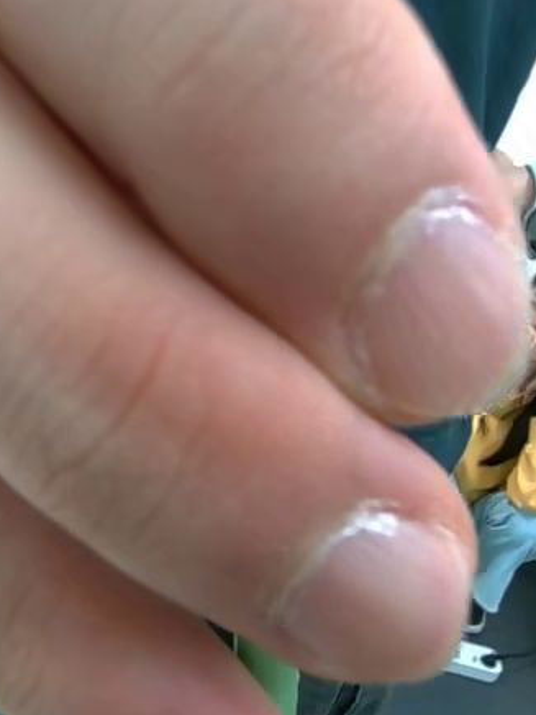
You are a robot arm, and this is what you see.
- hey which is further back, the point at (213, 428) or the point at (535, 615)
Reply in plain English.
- My answer is the point at (535, 615).
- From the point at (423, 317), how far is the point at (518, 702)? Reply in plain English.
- ~162.6 cm
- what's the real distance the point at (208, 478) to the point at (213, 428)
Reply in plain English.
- The distance is about 0.4 cm.
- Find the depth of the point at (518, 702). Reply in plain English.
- Looks like 137.5 cm.
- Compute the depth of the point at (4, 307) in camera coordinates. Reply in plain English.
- 4.8 cm.
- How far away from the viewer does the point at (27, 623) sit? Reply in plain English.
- It's 5.5 cm away.
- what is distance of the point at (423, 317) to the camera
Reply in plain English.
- Around 5.0 cm.
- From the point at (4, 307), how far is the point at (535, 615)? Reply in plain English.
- It comes to 186.9 cm.
